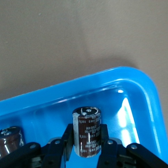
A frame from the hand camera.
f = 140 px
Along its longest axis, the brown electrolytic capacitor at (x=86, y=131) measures 5 centimeters.
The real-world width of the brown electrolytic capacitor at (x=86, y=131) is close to 3 centimeters.
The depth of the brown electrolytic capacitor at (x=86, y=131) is 13 centimeters.
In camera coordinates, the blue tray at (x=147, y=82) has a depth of 13 centimeters.
